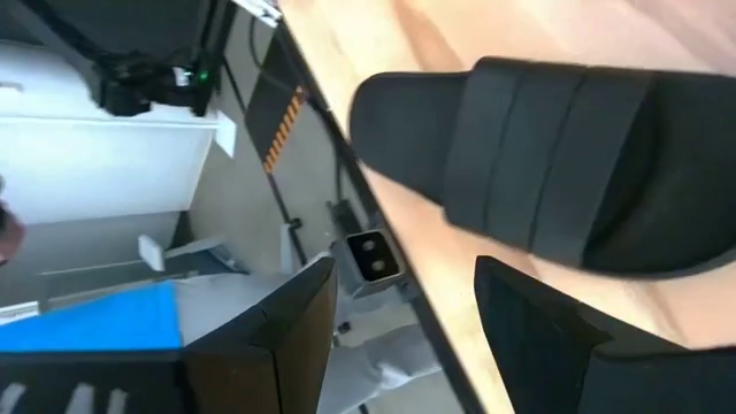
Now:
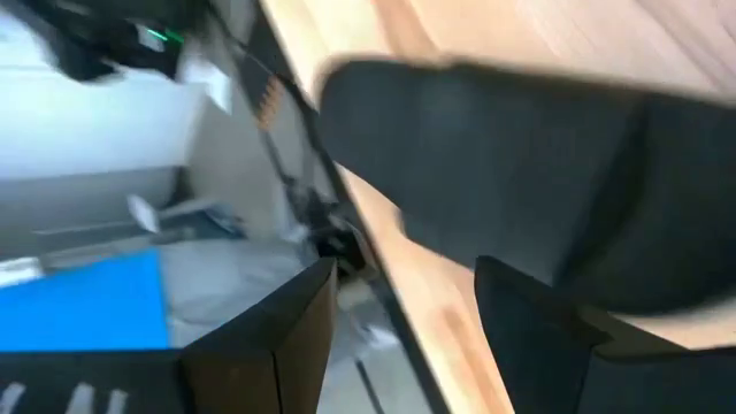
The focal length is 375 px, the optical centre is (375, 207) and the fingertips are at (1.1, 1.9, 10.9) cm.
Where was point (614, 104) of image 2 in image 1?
[631, 80]
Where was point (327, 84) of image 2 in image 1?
[356, 95]
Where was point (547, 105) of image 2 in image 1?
[573, 85]
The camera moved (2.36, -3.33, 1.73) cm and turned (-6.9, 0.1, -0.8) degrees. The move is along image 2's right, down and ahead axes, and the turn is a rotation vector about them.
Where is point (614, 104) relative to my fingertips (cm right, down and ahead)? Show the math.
In image 1: (631, 80)
Lens distortion: small
Corrected for the turn = (631, 80) rotated by (6.9, -0.1, 0.8) degrees = (645, 31)
Disparity in y = 31 − 104 = -73 px
Pixels from centre = 31 − 207 = -176 px
Depth = (focal length × move down − pixels from centre × move ahead) ÷ disparity = (375 × (-3.33) − (-176) × 1.73) ÷ (-73) = (-1248.75 − (-304.48)) ÷ (-73) = -944.27 ÷ (-73) = 12.9 cm
Right of the camera = (x − centre x) × depth ÷ focal length = (614 − 375) × 12.9 ÷ 375 = 8.2 cm
Down from the camera = (y − centre y) × depth ÷ focal length = (104 − 207) × 12.9 ÷ 375 = -3.5 cm
Offset = (right, down, depth) − fingertips = (8.2, -3.5, 12.9) − (1.1, 1.9, 10.9) = (7.1, -5.4, 2.0) cm
Would closing now pinch that exact spot? no
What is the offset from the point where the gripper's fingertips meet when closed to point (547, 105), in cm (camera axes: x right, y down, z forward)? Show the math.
In image 1: (573, 85)
Lens distortion: small
Corrected for the turn = (573, 85) rotated by (6.9, -0.1, 0.8) degrees = (584, 36)
Disparity in y = 36 − 105 = -69 px
Pixels from centre = 36 − 207 = -171 px
Depth = (focal length × move down − pixels from centre × move ahead) ÷ disparity = (375 × (-3.33) − (-171) × 1.73) ÷ (-69) = (-1248.75 − (-295.83)) ÷ (-69) = -952.92 ÷ (-69) = 13.8 cm
Right of the camera = (x − centre x) × depth ÷ focal length = (547 − 375) × 13.8 ÷ 375 = 6.3 cm
Down from the camera = (y − centre y) × depth ÷ focal length = (105 − 207) × 13.8 ÷ 375 = -3.8 cm
Offset = (right, down, depth) − fingertips = (6.3, -3.8, 13.8) − (1.1, 1.9, 10.9) = (5.2, -5.7, 2.9) cm
Would closing now pinch that exact spot? no
